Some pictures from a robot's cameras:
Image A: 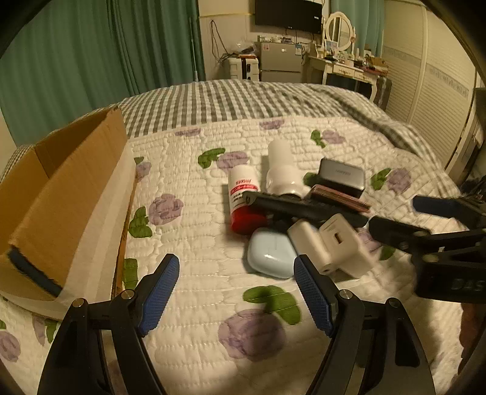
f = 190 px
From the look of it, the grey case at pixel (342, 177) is 20.8 centimetres from the camera.
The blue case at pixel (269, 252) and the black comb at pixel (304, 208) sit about 5.0 centimetres from each other.
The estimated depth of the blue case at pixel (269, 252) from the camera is 15.4 centimetres.
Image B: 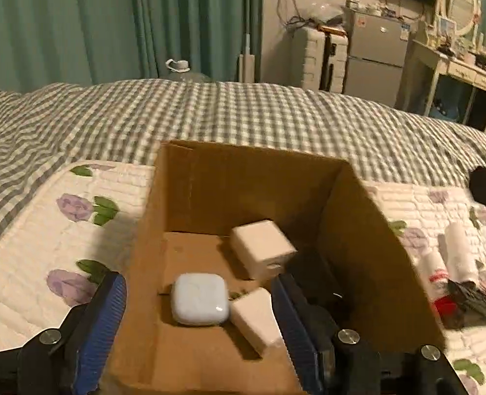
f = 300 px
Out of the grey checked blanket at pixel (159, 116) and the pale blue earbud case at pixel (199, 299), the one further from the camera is the grey checked blanket.
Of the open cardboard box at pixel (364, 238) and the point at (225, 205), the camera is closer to the open cardboard box at pixel (364, 238).
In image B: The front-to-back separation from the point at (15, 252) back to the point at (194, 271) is 8.2 centimetres.
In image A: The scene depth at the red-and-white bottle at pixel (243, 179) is 20.1 centimetres.
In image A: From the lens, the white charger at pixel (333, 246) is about 14.4 centimetres away.
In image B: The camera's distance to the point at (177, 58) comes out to 206.6 centimetres.
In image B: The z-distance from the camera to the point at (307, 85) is 173.2 centimetres.
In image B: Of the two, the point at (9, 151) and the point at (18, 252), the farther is the point at (9, 151).
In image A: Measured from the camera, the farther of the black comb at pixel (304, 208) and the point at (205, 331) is the black comb at pixel (304, 208).
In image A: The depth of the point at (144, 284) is 7.9 centimetres.
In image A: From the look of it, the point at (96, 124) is 17.6 centimetres from the camera.
